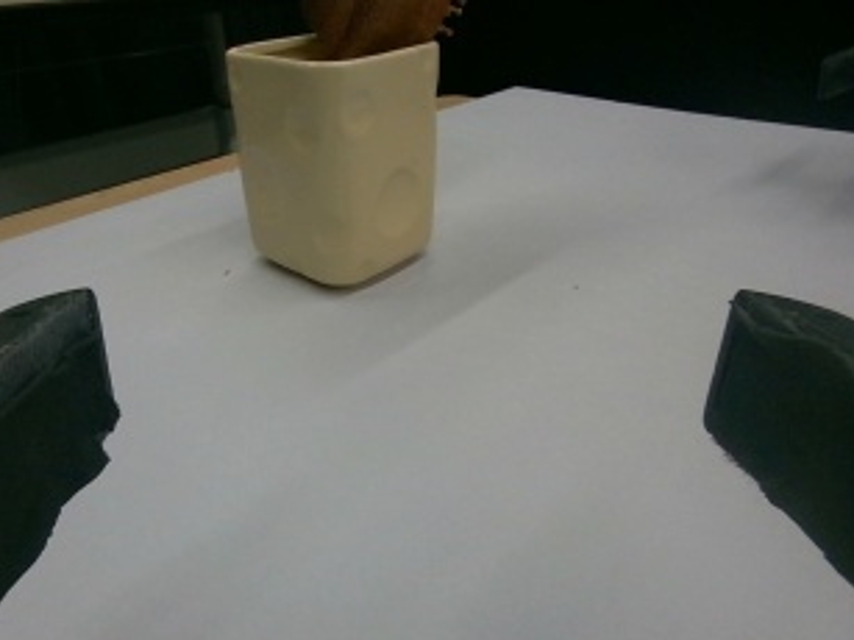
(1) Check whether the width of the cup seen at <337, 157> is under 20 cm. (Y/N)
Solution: Y.
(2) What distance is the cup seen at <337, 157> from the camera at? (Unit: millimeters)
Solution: 267 mm.
